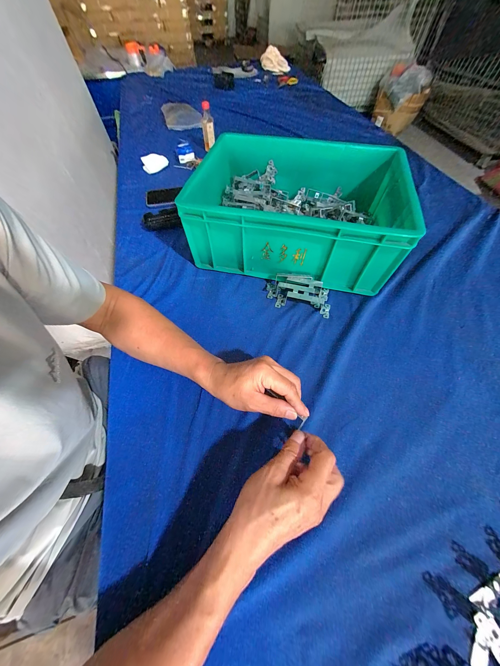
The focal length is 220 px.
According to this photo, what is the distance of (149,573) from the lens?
249 mm

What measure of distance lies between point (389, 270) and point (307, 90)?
1218mm

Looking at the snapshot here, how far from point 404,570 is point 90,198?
142.4 centimetres

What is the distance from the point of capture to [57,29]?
925 millimetres

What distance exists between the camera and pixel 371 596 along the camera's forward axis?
0.235 metres

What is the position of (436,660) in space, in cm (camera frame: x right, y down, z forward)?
(18.2, 31.8, 21.5)

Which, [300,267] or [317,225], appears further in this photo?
[300,267]

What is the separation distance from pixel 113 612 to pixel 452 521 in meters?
0.392

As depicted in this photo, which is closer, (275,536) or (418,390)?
(275,536)

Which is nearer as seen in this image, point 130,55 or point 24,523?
point 24,523

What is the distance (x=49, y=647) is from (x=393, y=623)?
958 millimetres

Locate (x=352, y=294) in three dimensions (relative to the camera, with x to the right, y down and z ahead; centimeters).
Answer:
(20.9, -7.8, 45.2)

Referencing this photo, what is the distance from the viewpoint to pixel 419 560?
0.251 meters

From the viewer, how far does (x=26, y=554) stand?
0.285 m

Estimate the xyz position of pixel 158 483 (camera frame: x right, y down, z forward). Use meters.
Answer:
(-0.133, 0.219, 0.321)

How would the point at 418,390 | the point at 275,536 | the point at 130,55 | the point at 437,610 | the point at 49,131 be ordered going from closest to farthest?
1. the point at 275,536
2. the point at 437,610
3. the point at 418,390
4. the point at 49,131
5. the point at 130,55

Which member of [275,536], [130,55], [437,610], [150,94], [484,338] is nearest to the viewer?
[275,536]

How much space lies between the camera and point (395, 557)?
0.253 m

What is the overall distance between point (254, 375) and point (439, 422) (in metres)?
0.288

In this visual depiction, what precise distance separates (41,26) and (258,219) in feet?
4.371

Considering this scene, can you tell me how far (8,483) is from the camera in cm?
18.7

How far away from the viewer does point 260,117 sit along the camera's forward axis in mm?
1095

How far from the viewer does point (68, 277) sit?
10.46 inches
